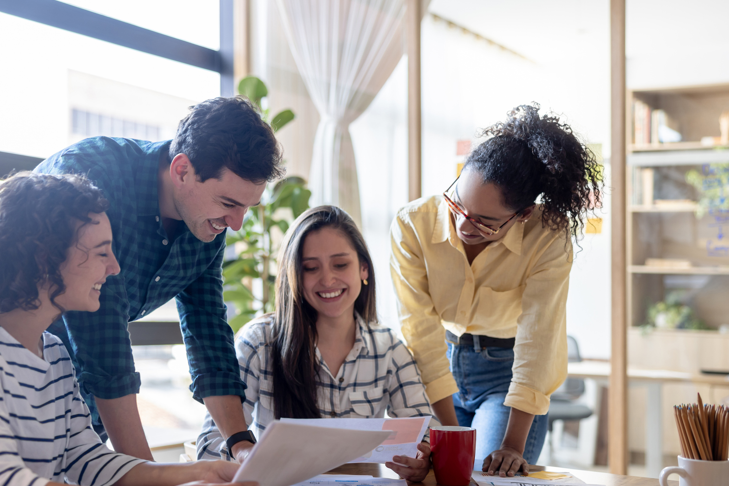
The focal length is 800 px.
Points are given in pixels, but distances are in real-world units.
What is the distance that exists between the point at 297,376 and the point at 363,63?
2305mm

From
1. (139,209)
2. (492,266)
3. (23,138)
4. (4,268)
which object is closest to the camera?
(4,268)

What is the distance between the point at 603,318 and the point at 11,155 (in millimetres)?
2420

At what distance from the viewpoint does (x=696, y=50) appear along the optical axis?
3.20m

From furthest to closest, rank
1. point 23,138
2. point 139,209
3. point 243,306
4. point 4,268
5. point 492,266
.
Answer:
point 243,306
point 23,138
point 492,266
point 139,209
point 4,268

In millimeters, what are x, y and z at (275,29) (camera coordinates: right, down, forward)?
(-433, -1046, 3941)

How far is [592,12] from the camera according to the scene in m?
3.30

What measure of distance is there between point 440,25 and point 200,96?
47.6 inches

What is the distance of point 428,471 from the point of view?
54.1 inches

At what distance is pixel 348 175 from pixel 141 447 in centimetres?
244

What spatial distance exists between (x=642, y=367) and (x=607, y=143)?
924mm

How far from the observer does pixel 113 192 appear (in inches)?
57.8

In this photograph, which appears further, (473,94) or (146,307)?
(473,94)

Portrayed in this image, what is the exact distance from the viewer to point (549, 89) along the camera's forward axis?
11.0 feet

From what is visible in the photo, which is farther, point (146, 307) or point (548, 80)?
point (548, 80)

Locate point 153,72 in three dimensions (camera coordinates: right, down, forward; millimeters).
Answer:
(-951, -769, 3641)

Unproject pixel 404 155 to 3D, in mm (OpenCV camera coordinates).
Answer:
(181, -396, 3625)

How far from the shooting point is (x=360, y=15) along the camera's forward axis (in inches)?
148

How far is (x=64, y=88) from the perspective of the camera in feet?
10.6

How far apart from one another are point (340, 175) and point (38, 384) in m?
2.62

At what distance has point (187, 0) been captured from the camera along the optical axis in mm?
3850

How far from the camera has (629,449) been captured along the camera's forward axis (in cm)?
326

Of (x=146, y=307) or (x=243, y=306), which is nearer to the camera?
(x=146, y=307)
